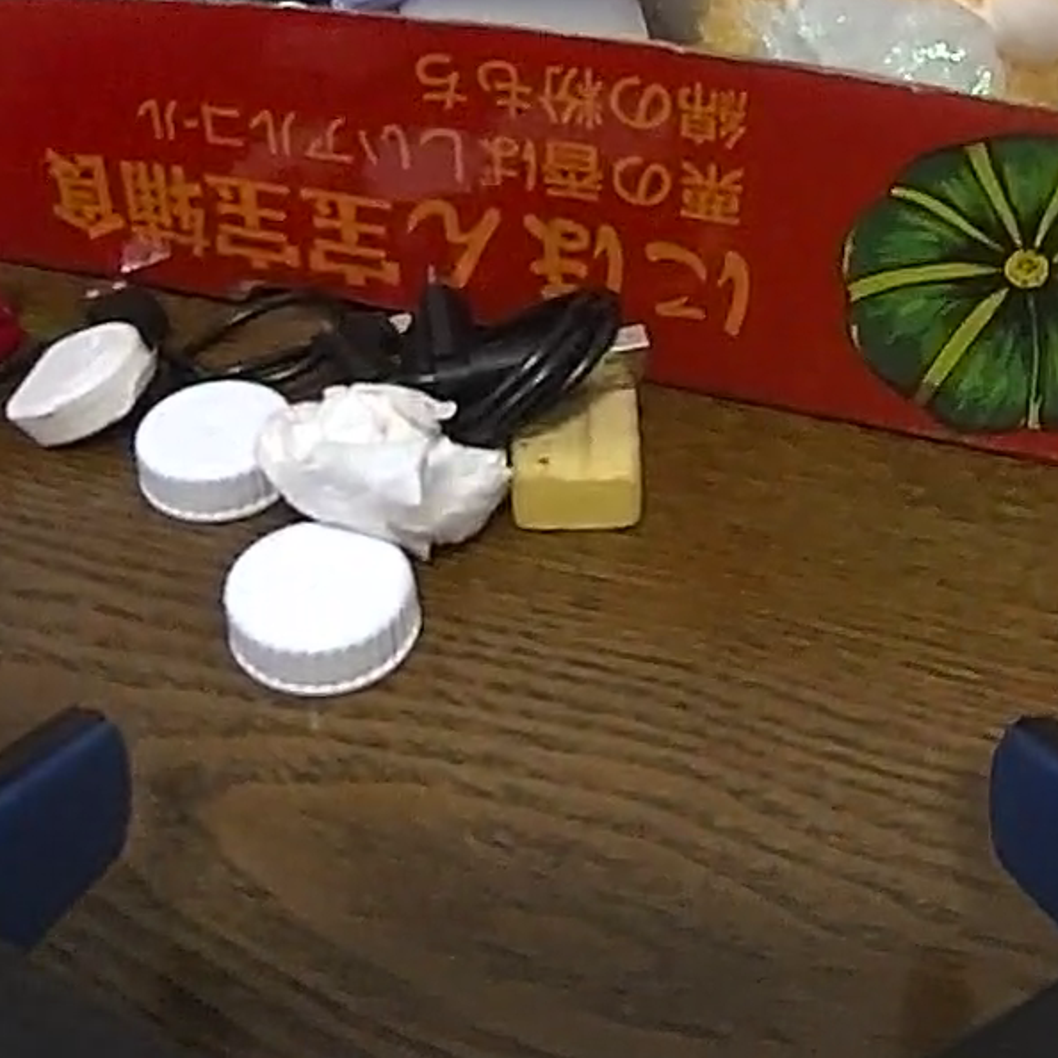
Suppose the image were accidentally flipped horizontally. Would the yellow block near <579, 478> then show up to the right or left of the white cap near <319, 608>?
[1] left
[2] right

[1]

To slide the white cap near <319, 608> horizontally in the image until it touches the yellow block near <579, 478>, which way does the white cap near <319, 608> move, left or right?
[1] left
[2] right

[2]

